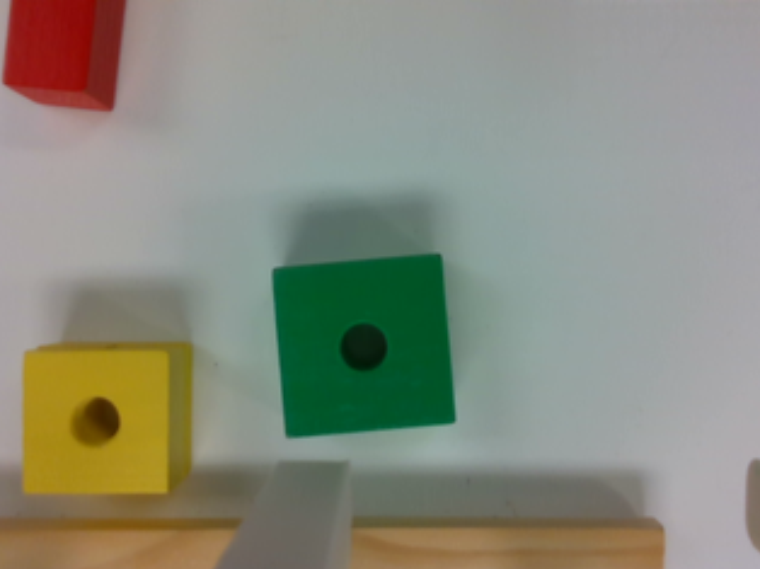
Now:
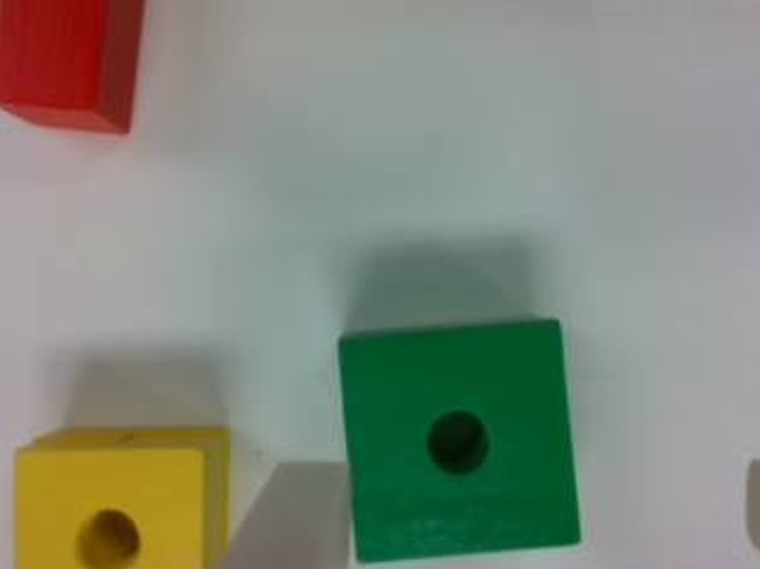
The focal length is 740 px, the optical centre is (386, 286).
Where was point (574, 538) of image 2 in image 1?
[450, 418]
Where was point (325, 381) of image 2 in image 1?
[268, 307]
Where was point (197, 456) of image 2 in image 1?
[163, 356]
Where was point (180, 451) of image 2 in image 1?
[151, 353]
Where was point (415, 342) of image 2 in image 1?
[331, 271]
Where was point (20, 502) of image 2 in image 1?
[28, 391]
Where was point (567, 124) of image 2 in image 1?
[460, 105]
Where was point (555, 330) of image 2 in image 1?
[437, 262]
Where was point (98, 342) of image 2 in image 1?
[88, 276]
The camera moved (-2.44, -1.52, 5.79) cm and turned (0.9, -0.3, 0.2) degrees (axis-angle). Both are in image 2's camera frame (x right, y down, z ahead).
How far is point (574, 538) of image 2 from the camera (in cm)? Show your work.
Match in image 1: (450, 418)
Lens distortion: small
Corrected for the turn = (450, 418) rotated by (-0.9, 0.3, -0.2) degrees = (455, 430)
Disparity in x = 455 - 574 = -119 px
Pixels from centre = 455 - 386 = 69 px
Depth = (focal length · move right - pixels from centre · move ahead) / disparity = (740 · (-2.44) - 69 · 5.79) / (-119) = (-1805.6 - 399.51) / (-119) = -2205.11 / (-119) = 18.5 cm
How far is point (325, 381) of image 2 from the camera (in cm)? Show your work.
Match in image 1: (268, 307)
Lens distortion: small
Corrected for the turn = (268, 307) rotated by (-0.9, 0.3, -0.2) degrees = (272, 319)
Disparity in y = 319 - 381 = -62 px
Pixels from centre = 319 - 286 = 33 px
Depth = (focal length · move down - pixels from centre · move ahead) / disparity = (740 · (-1.52) - 33 · 5.79) / (-62) = (-1124.8 - 191.07) / (-62) = -1315.87 / (-62) = 21.2 cm
